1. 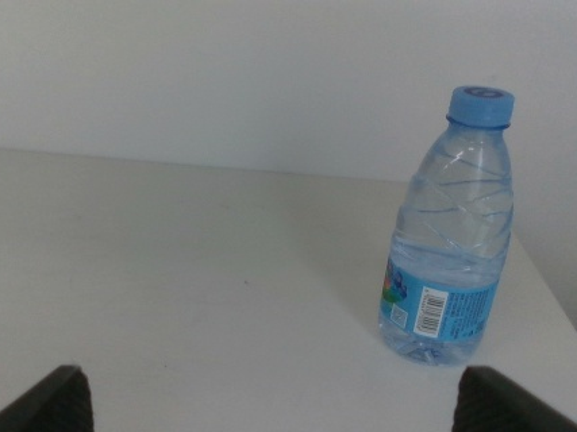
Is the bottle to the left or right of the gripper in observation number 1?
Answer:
Right.
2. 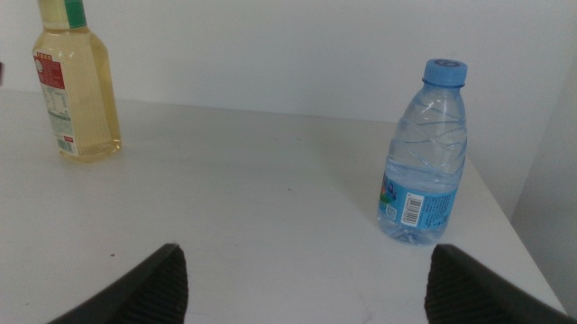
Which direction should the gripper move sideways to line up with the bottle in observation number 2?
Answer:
Right.
